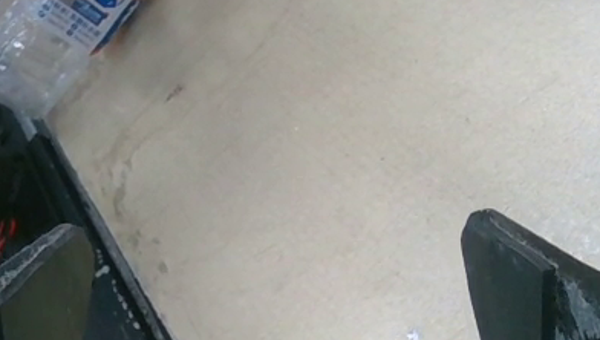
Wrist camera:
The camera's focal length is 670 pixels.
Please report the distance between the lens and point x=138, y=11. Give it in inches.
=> About 19.1 inches.
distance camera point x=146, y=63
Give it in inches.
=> About 18.1 inches.
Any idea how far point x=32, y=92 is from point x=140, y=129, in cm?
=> About 9.7 centimetres.
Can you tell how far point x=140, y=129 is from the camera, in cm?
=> About 43.4 centimetres.
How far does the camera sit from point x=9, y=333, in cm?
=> About 10.1 centimetres.
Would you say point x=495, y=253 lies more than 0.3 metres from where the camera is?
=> No.
